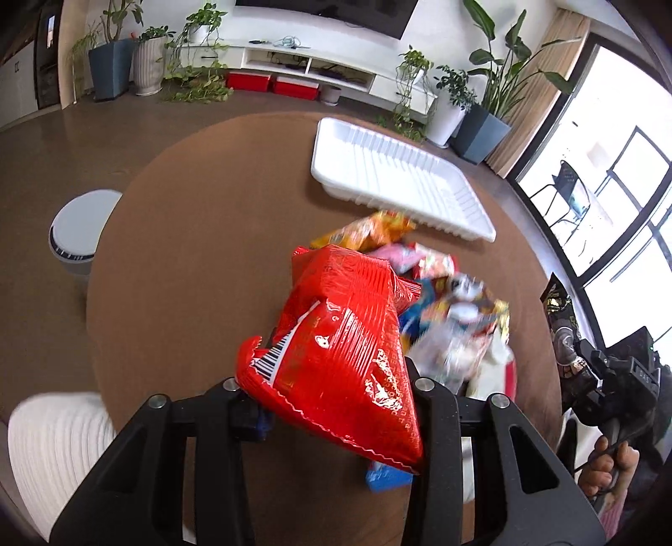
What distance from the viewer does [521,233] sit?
39.3 cm

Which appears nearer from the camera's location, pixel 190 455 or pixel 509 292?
pixel 190 455

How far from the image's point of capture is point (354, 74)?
1524 mm

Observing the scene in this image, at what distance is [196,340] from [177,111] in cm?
166.2

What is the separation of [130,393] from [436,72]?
2299 mm

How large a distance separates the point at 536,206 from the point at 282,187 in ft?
8.756

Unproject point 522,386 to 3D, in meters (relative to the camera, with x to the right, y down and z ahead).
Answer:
(0.197, 0.119, 0.186)

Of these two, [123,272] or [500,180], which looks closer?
[123,272]

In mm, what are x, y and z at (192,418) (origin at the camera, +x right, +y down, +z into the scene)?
(-40, 45, 60)

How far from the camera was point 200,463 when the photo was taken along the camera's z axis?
4.1cm

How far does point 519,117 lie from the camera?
1519 mm

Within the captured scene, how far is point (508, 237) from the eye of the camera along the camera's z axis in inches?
14.07

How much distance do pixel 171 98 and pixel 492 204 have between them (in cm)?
191.4

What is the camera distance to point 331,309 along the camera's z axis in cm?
7.9

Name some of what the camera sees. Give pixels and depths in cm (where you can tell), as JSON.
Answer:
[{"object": "white ribbed tray", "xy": [391, 177], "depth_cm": 33.9}, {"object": "round brown table", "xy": [189, 273], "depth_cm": 16.6}, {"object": "red foil snack bag", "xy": [345, 336], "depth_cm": 7.3}, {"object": "white stool", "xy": [80, 231]}]

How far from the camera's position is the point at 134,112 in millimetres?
1091

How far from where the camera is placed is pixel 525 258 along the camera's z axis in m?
0.338
